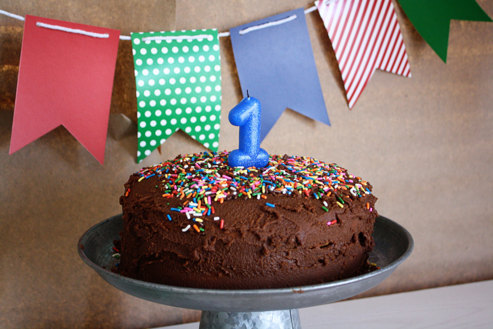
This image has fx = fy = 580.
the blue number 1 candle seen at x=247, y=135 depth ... 58.1 centimeters
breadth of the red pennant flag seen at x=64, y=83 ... 11.2 centimeters
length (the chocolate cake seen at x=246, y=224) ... 22.2 centimeters
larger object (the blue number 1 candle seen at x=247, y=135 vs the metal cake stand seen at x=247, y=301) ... The metal cake stand
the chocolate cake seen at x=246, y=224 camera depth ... 49.9 centimeters
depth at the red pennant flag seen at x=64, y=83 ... 64.6 centimeters
